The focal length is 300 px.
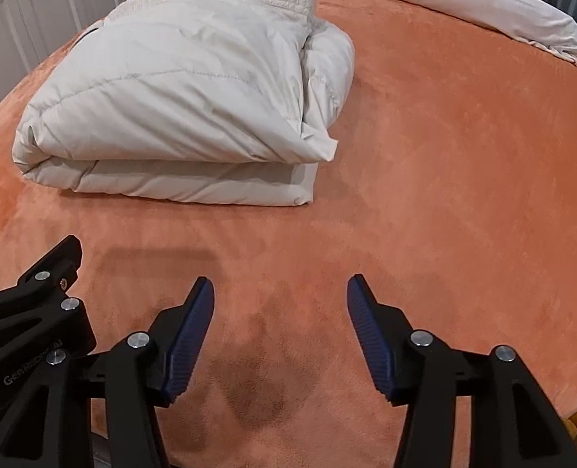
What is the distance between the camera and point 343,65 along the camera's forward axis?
22.5 centimetres

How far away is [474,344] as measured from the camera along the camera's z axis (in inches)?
6.70

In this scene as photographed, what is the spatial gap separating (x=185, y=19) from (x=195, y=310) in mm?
203

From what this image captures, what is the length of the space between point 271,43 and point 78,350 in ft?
0.737

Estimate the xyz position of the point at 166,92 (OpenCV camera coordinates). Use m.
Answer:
(-0.070, -0.080, 0.147)

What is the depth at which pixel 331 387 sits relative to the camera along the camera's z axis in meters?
0.163

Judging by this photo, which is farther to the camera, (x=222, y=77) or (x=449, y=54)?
(x=449, y=54)

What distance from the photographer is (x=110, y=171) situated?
197mm

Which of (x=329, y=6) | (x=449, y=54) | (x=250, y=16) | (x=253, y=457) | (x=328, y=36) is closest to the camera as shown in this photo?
(x=253, y=457)

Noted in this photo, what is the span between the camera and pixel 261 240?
21.3 cm

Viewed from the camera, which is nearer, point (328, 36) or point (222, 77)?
point (222, 77)

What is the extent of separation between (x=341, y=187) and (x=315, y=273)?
0.080m

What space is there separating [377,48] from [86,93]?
44.7 centimetres

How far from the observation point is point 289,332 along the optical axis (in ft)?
0.589

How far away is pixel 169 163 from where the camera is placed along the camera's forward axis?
19.8cm

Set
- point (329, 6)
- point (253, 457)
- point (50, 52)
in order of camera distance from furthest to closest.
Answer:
point (50, 52), point (329, 6), point (253, 457)

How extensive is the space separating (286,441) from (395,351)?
0.116 metres

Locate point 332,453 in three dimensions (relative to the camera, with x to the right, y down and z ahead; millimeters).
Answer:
(27, 132, 142)

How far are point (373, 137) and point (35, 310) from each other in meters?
0.295

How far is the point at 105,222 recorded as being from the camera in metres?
0.218

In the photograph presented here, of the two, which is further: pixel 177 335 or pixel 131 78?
pixel 131 78

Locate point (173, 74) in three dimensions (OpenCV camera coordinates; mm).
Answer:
(-67, -91, 146)

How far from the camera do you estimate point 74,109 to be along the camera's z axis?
14.4cm
